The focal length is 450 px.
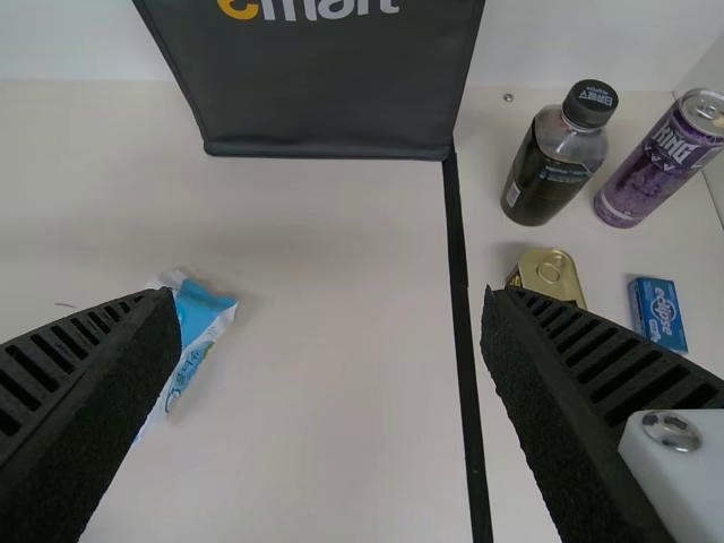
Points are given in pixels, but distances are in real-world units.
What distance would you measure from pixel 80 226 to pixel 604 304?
581 millimetres

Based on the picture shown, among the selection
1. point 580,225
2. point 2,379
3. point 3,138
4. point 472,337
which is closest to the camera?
point 2,379

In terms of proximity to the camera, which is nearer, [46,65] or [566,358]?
[566,358]

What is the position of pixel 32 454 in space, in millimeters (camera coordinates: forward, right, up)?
(62, -47, -26)

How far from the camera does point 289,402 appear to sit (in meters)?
0.421

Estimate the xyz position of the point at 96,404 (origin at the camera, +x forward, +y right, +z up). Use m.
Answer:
(0.076, -0.046, -0.023)

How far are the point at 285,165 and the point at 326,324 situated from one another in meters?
0.206

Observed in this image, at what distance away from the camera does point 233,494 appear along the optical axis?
387 mm

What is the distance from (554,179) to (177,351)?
1.304 feet

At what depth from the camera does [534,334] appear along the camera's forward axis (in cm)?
9.0

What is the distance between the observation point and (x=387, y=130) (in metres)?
0.502

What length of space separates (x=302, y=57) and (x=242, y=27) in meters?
0.058

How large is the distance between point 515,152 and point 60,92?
0.596m

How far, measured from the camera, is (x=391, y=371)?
1.426ft

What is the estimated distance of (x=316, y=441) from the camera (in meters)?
0.407

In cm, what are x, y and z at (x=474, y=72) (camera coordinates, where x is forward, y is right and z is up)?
(58.0, 14.7, 26.0)

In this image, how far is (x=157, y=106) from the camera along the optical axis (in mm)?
571

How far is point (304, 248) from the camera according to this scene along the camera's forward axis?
489 mm

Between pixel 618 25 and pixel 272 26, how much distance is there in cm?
40.9

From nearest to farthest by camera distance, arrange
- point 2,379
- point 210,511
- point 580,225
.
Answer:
point 2,379 < point 210,511 < point 580,225

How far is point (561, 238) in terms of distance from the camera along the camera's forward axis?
0.500 metres

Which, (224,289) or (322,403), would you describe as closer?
(322,403)

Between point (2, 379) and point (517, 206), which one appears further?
point (517, 206)
